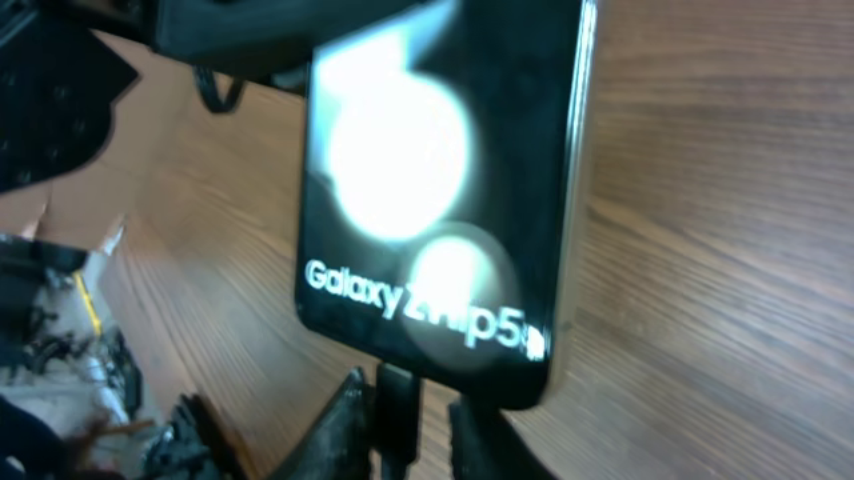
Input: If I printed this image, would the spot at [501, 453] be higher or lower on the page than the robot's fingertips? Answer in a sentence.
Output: The spot at [501, 453] is lower in the image.
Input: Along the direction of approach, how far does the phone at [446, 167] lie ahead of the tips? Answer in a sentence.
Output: The remaining forward travel before the fingers are even with the phone at [446, 167] is 8 mm.
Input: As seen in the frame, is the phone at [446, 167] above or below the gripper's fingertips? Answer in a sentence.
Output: In the frame, the phone at [446, 167] is above the gripper's fingertips.
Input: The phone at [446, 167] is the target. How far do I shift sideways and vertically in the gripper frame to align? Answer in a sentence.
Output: To line the gripper up with the phone at [446, 167] in its own frame, it should move 4 mm to the right and 49 mm up.
